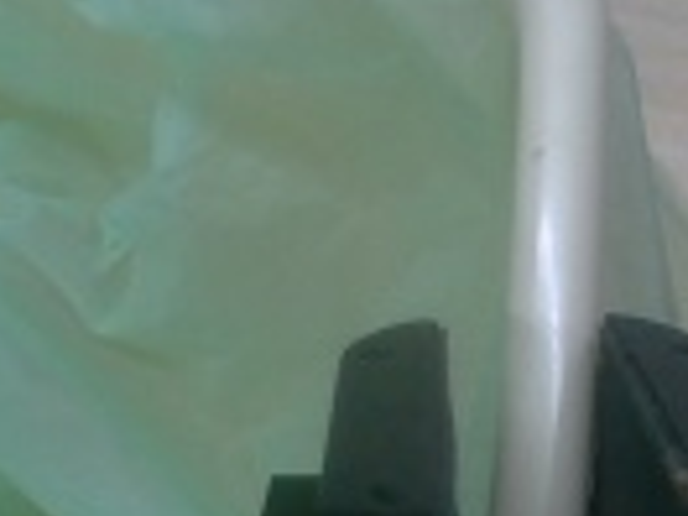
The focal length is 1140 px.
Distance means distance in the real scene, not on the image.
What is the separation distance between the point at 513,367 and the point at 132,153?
0.239 ft

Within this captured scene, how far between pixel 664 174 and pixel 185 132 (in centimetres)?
15.9

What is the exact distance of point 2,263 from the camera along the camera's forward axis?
0.156 m

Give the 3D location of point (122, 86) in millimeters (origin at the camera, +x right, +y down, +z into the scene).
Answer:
(-27, -21, 144)

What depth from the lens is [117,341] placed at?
0.497 feet

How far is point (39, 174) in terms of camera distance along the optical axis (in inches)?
6.14

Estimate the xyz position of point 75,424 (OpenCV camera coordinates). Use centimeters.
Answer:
(-3.6, 2.3, 15.4)

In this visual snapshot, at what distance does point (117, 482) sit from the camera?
149 millimetres

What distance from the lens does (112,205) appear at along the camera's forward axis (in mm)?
150

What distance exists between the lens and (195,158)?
0.458ft

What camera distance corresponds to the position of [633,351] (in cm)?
8.7

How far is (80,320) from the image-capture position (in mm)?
154

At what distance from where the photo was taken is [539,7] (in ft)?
0.314

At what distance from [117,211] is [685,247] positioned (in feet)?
0.501

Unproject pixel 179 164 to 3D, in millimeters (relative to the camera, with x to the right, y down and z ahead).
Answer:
(-20, -11, 141)
